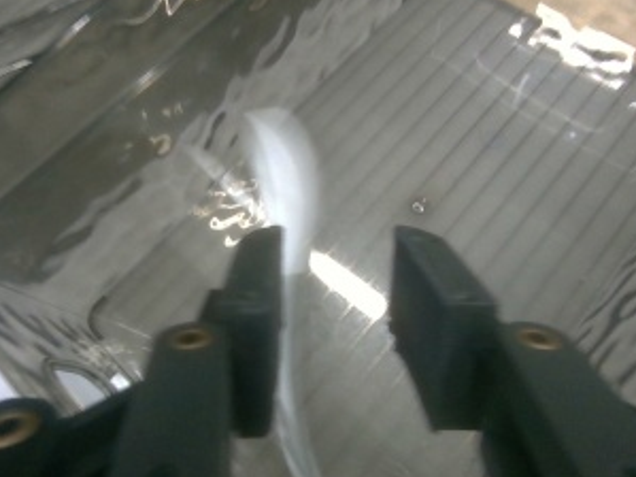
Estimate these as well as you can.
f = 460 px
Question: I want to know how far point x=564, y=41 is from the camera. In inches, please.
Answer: approximately 8.9 inches

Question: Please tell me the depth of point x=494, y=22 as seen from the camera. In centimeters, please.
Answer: approximately 23.2 centimeters

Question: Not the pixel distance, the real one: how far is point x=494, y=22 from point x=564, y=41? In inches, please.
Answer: approximately 1.3 inches

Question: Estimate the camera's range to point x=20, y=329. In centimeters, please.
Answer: approximately 12.7 centimeters

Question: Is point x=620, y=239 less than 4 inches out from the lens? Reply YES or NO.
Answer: NO

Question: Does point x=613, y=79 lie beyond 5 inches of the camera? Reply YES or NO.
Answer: YES

